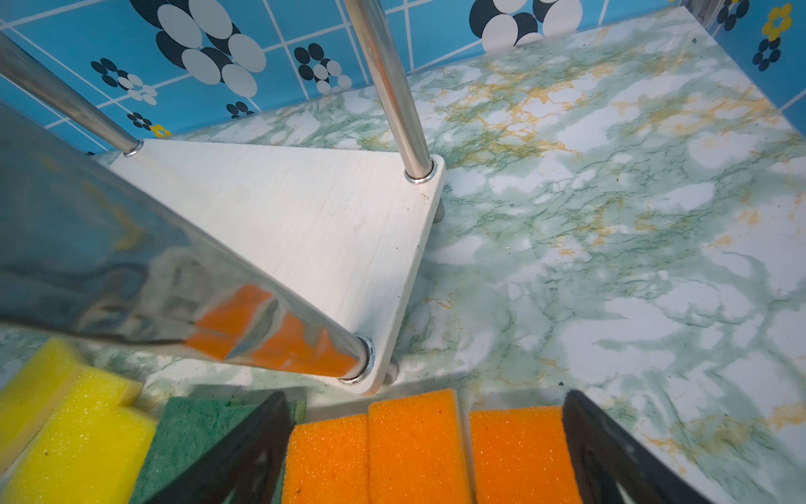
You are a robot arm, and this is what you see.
[request] Cutting the photo along a vertical line between the orange sponge near column 418, row 464 and the green sponge near column 197, row 421, which half, right or left, would the orange sponge near column 418, row 464 end up in?
[reply] right
[request] Which side edge of the image does the orange sponge near column 418, row 464 fail to be nearer to than the green sponge near column 197, row 421, right or left?
[reply] left
